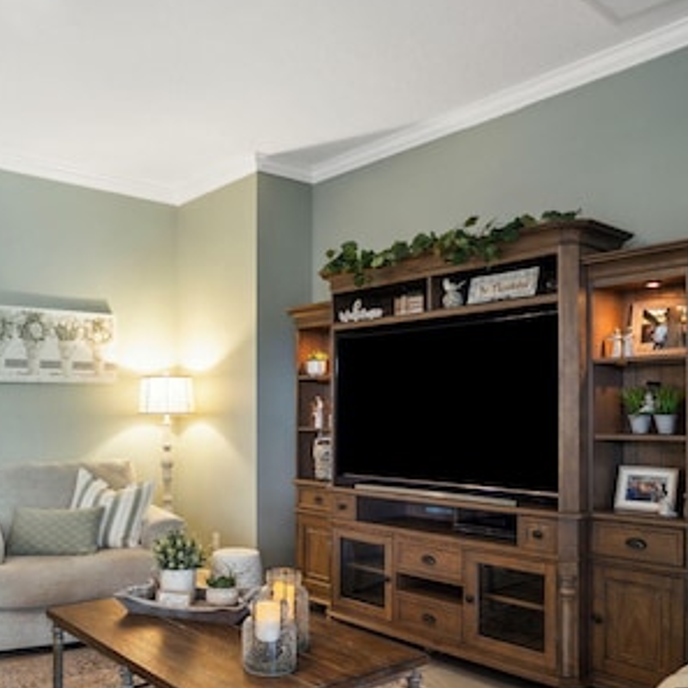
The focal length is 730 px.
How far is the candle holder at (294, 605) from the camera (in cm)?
224.8
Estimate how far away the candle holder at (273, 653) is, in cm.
208.0
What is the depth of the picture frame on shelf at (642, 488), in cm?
302.1
